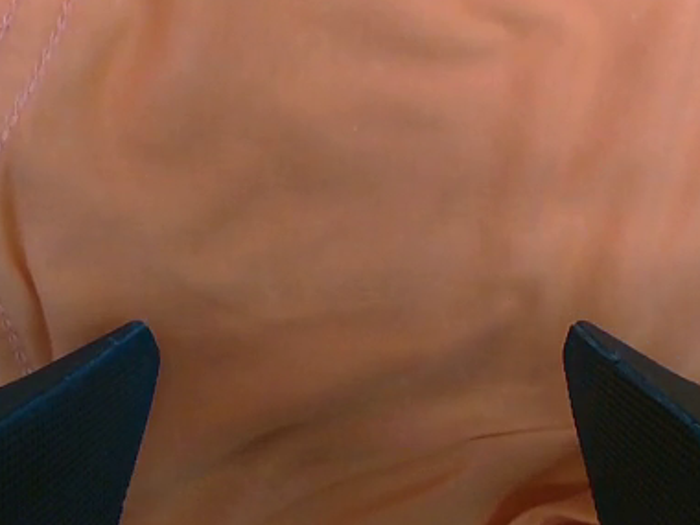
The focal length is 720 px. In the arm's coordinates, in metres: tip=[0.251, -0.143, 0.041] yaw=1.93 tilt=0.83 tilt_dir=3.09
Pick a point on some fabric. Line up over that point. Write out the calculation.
Fabric: at (358, 94)
Spot straight below the gripper: (312, 312)
Error right in the picture ~ 0.011 m
Error up in the picture ~ 0.052 m
Picture right, in the arm's axes = (cos(yaw), sin(yaw)) = (cos(1.93), sin(1.93)) = (-0.352, 0.936)
Picture up, in the arm's axes = (-sin(yaw), cos(yaw)) = (-0.936, -0.352)
Move = error right * picture right + error up * picture up = 0.011 * (-0.352, 0.936) + 0.052 * (-0.936, -0.352) = (-0.053, -0.008) m
New position = tip + move = (0.251, -0.143) + (-0.053, -0.008) = (0.198, -0.151) m
Length of the move = sqrt((-0.053)**2 + (-0.008)**2) = 0.054 m
Lined up to begin with (within 0.02 m)? 0.054 >= 0.02, so no
